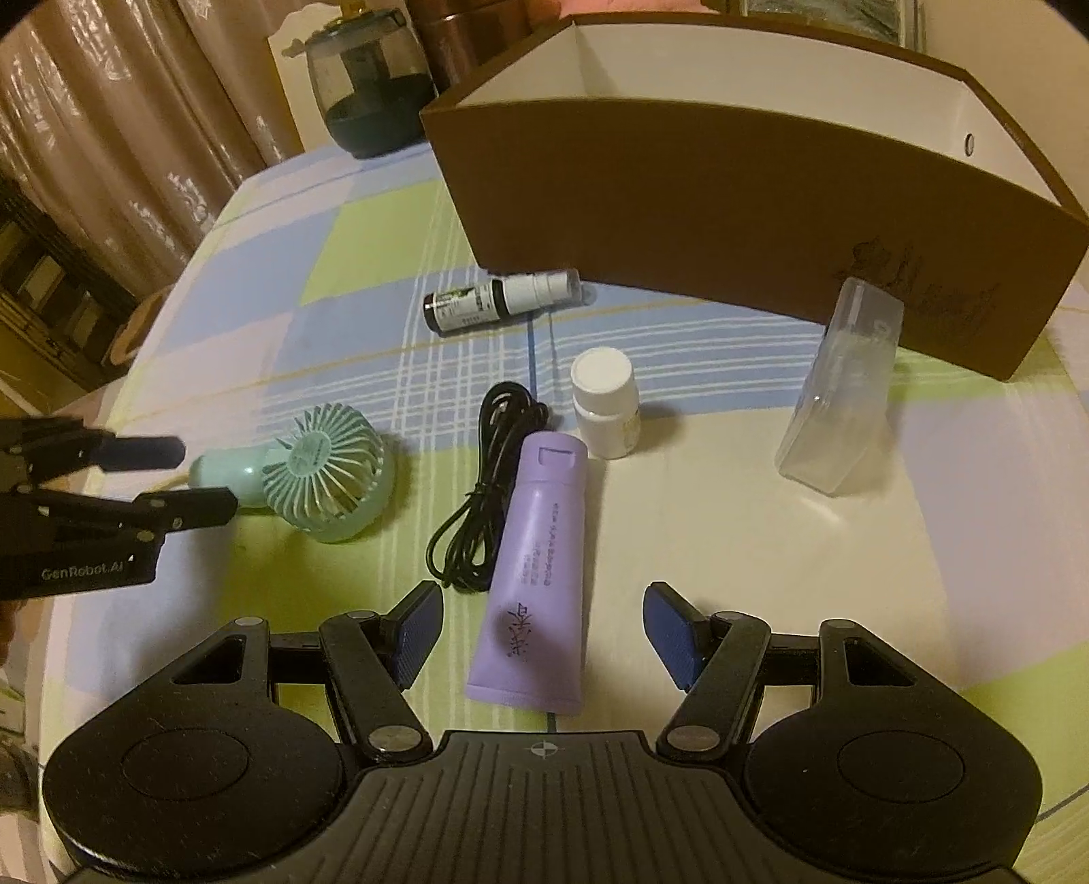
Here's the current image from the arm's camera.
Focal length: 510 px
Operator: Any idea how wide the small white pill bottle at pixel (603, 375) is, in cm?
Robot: About 2.6 centimetres
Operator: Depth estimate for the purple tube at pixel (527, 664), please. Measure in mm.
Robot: About 183 millimetres
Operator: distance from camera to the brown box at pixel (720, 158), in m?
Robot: About 0.179 metres
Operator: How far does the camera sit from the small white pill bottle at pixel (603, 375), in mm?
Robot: About 191 millimetres
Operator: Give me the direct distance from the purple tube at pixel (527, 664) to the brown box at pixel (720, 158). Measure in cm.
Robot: About 22.3 centimetres
